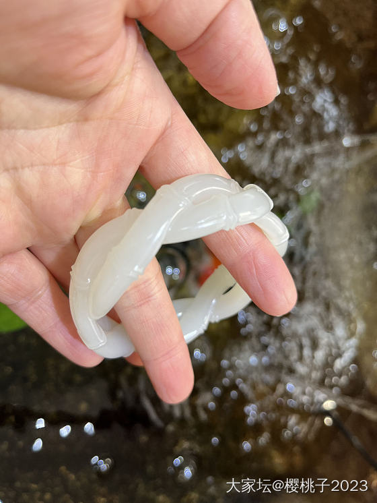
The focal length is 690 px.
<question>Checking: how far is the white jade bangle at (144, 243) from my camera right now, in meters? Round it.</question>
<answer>0.20 meters</answer>
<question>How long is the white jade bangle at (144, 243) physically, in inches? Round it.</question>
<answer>3 inches</answer>
